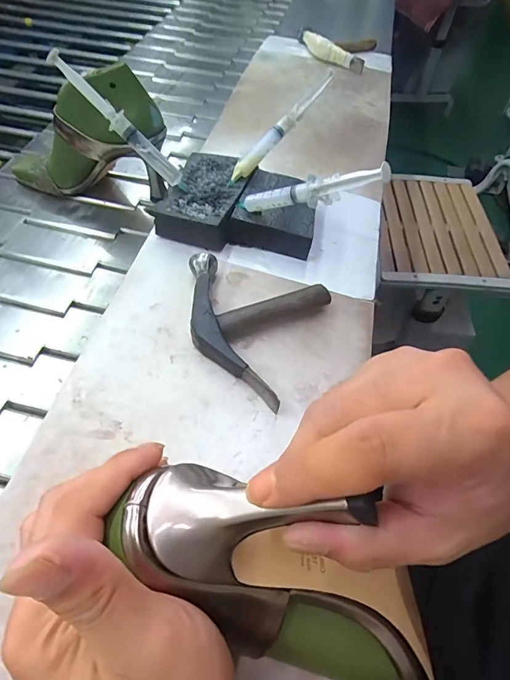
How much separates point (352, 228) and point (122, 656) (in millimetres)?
439

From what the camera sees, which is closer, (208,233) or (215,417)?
(215,417)

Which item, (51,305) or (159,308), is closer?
(159,308)

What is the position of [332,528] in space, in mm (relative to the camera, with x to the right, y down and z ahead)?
(30, 72, 152)

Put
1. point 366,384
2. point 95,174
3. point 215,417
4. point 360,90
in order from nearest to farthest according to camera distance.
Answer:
point 366,384
point 215,417
point 95,174
point 360,90

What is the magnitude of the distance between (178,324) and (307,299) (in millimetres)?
121

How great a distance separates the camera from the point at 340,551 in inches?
5.95

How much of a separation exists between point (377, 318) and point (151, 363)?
29.32 inches

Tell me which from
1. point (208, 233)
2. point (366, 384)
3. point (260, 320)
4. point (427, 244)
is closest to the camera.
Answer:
point (366, 384)

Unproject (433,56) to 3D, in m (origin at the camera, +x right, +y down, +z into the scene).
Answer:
(0.860, -1.367, 1.932)

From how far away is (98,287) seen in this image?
46.5cm

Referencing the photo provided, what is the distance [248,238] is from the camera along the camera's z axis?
0.424m

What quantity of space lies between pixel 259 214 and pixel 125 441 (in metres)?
0.261

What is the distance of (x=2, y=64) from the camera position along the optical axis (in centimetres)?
83.4

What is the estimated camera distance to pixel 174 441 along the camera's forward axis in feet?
1.009

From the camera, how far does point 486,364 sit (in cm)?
167.9

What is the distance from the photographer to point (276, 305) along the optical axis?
0.362m

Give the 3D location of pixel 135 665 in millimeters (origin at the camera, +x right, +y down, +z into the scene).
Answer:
(-40, 107, 132)

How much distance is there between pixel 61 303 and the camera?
1.477 feet

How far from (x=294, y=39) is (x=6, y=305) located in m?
0.737

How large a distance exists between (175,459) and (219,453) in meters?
0.033

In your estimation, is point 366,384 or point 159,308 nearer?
point 366,384

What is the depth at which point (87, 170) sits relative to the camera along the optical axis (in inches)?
20.79
